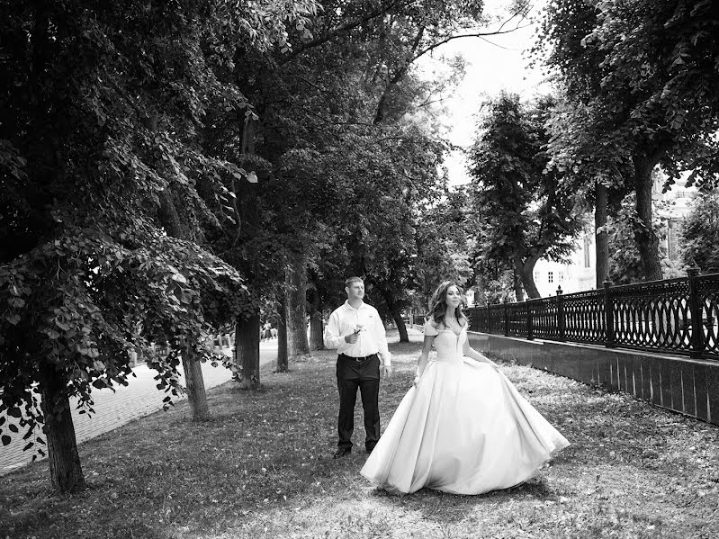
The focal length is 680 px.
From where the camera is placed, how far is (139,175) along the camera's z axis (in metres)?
6.05

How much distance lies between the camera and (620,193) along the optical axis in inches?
1105

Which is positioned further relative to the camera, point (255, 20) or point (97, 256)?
point (255, 20)

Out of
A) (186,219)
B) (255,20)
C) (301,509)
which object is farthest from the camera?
(186,219)

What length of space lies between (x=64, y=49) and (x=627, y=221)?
731 inches

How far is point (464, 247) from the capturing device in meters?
35.7

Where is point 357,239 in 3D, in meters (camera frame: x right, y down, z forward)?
(-0.06, -0.94, 21.75)

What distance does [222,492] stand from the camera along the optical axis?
7.00m

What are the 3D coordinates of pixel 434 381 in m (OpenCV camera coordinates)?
(0.72, 1.08, 6.55)

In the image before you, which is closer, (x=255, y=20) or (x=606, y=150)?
(x=255, y=20)

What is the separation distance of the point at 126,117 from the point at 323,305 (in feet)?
103

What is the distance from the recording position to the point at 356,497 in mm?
6348

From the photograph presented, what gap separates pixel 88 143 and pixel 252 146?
9292mm

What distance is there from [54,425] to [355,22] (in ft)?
38.3

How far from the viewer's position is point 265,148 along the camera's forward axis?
16492mm

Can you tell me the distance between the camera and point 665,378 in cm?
954

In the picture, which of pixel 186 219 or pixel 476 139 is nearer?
pixel 186 219

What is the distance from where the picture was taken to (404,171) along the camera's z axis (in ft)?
54.4

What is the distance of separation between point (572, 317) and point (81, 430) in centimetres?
1067

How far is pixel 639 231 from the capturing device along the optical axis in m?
21.0

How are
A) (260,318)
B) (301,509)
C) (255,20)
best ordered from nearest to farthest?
(301,509) → (255,20) → (260,318)

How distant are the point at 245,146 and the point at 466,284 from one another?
39057 mm

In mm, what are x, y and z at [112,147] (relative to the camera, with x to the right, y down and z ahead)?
(-2099, -1042, 5831)
